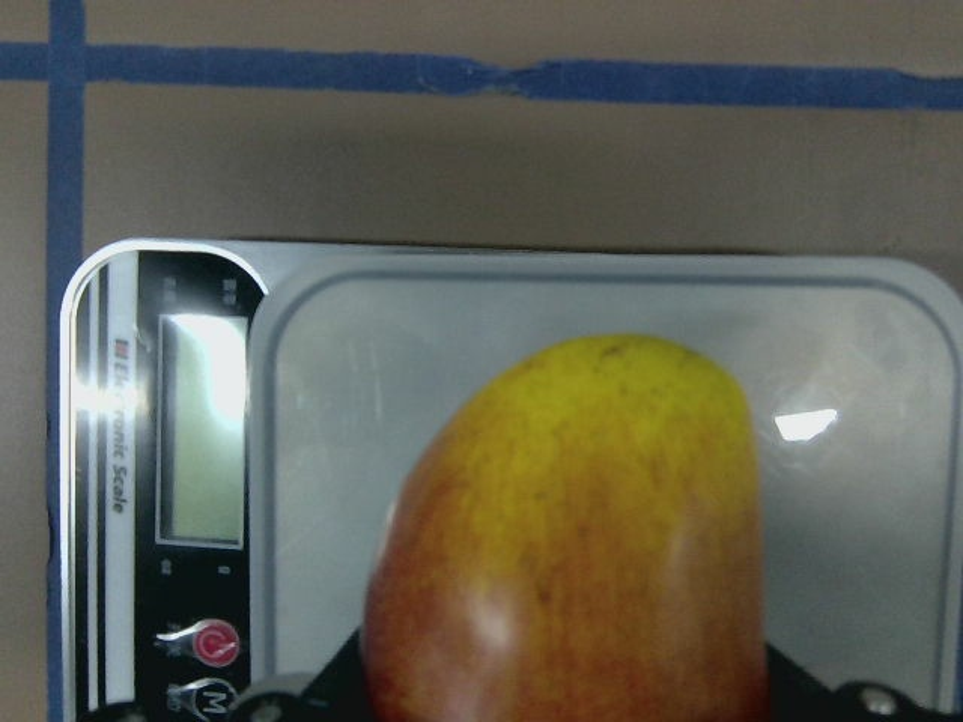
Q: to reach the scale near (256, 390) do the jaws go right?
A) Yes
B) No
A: B)
